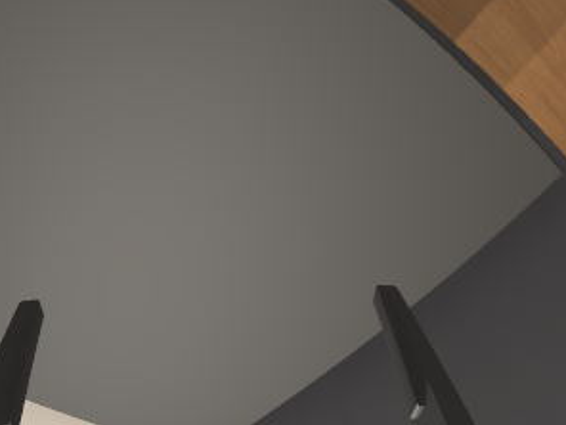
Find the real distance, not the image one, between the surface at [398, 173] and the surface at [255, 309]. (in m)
0.171 m
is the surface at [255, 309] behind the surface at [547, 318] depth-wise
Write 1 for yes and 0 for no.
1
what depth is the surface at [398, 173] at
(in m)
0.384 m
